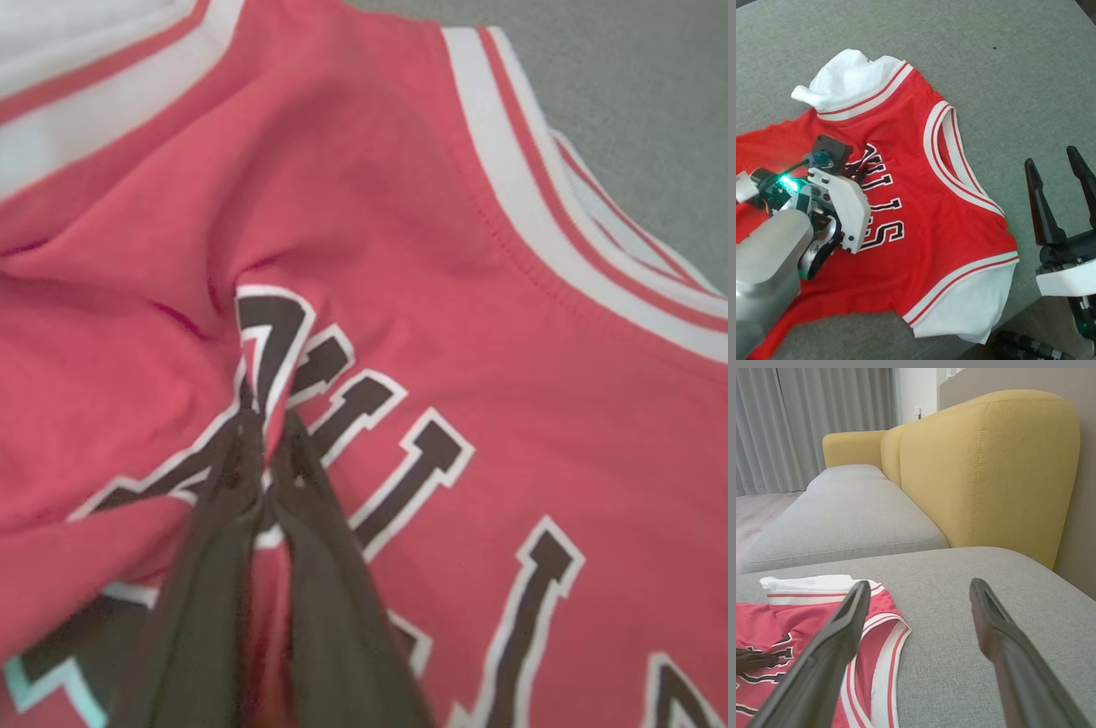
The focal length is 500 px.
**Question:** Give the depth of the spot at pixel (677, 165) relative to the camera.
(A) 92.8 cm
(B) 45.1 cm
(C) 191.3 cm
(D) 21.9 cm
**Answer:** D

**Question:** Which one's nearer, the spot at pixel (587, 118) or the spot at pixel (656, 51)?
(A) the spot at pixel (656, 51)
(B) the spot at pixel (587, 118)
**Answer:** B

**Question:** Estimate the true distance between the spot at pixel (580, 69) and the spot at pixel (587, 118).
(A) 6.7 cm
(B) 14.0 cm
(C) 3.2 cm
**Answer:** C

